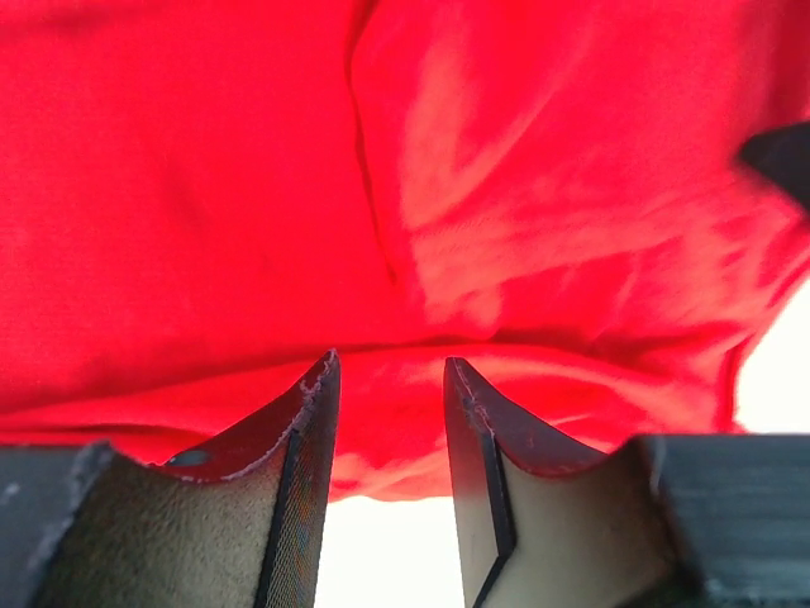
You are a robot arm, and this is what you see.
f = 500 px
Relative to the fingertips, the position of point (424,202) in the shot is higher.
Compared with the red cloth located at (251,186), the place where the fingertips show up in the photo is lower.
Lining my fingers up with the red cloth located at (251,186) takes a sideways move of 0.04 m to the left.
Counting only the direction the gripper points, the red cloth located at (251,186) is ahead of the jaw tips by 0.03 m.
